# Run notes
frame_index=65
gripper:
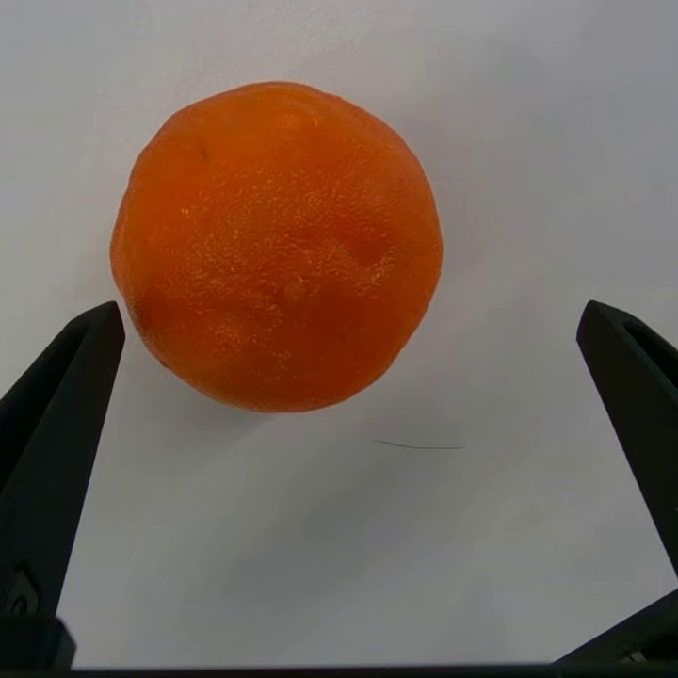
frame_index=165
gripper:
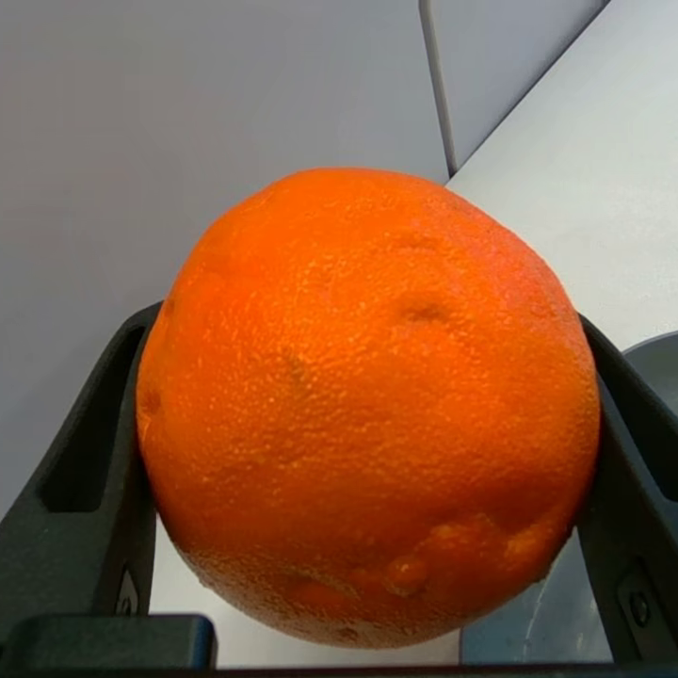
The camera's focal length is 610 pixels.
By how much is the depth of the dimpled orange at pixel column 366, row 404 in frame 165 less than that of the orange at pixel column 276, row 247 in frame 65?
0.042 m
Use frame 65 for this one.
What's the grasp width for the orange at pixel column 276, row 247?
0.066 m
